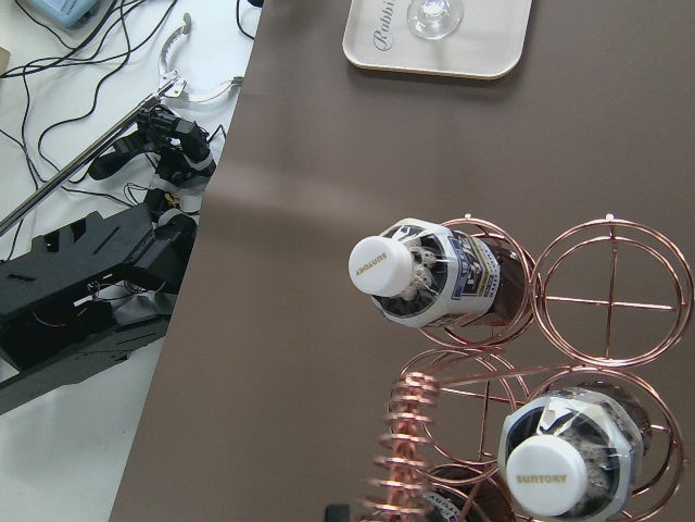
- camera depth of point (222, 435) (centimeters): 63.6
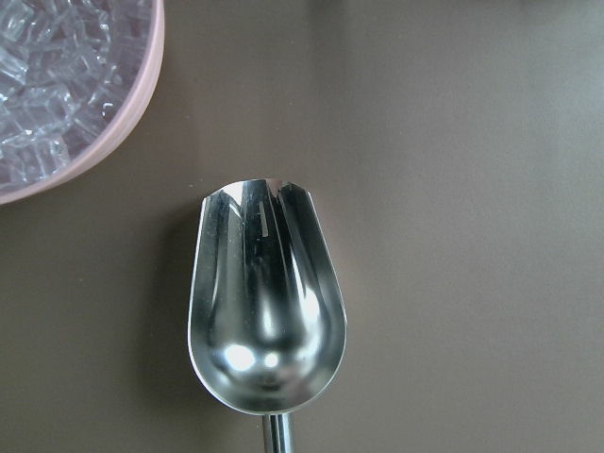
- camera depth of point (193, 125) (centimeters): 30.4
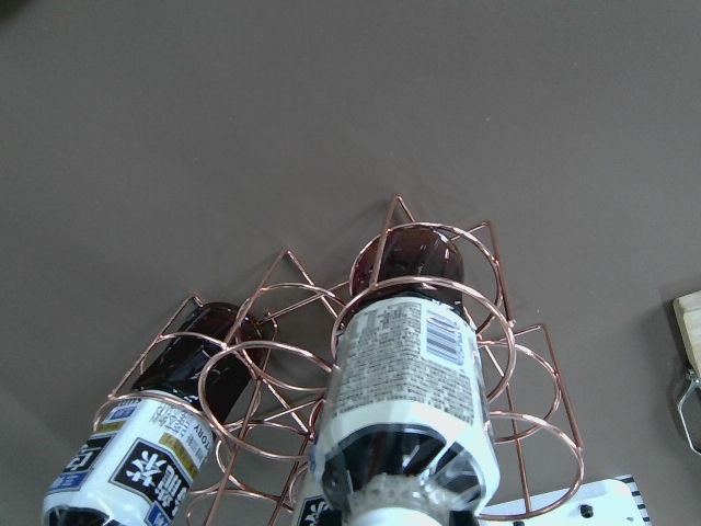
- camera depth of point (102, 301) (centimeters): 39.6
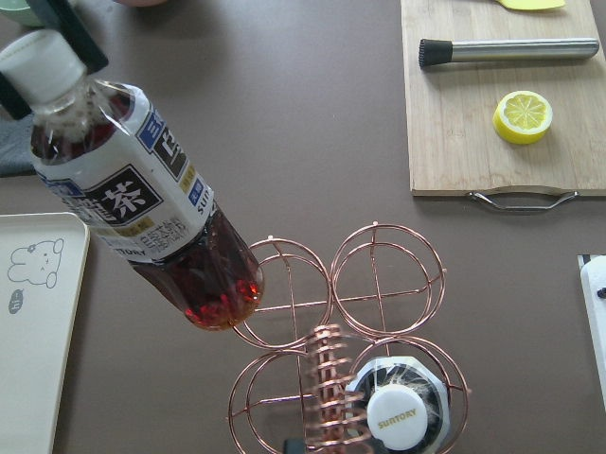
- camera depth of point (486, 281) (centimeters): 45.9
